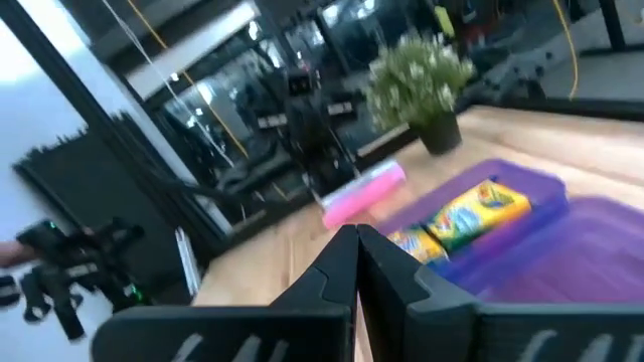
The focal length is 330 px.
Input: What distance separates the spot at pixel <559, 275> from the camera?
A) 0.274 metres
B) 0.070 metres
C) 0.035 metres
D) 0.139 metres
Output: A
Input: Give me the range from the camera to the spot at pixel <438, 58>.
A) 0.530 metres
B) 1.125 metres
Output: A
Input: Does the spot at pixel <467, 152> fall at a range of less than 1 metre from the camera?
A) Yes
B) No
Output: A
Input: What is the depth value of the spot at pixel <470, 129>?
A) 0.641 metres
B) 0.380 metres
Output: A
